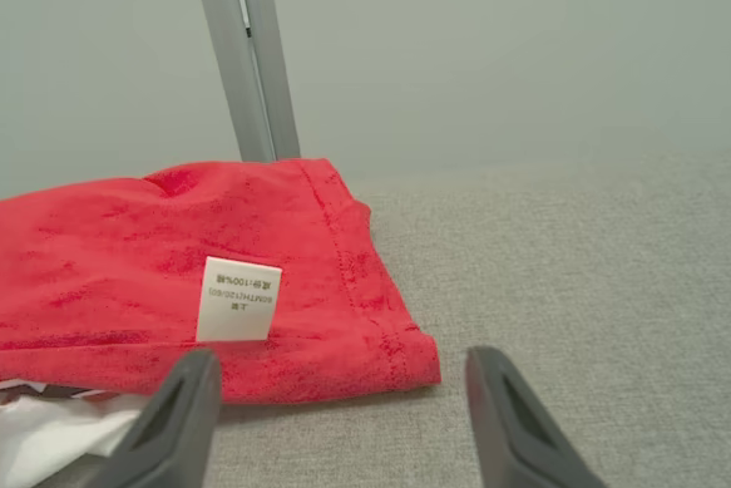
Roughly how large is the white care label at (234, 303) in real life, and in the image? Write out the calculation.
True size ≈ 2.5 cm
Opposite edges: (201, 298), (274, 310)
Size in the image = √((274 − 201)² + (310 − 298)²) = 74 px
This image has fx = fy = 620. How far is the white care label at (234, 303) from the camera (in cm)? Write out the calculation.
Depth = focal length × true size / size in the image = 620 × 2.5 / 74 = 20.9 cm
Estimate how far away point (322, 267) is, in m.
0.271
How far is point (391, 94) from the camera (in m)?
0.695
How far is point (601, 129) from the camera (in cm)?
69.4
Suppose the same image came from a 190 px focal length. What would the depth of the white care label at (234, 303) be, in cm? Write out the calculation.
Depth = focal length × true size / size in the image = 190 × 2.5 / 74 = 6.4 cm
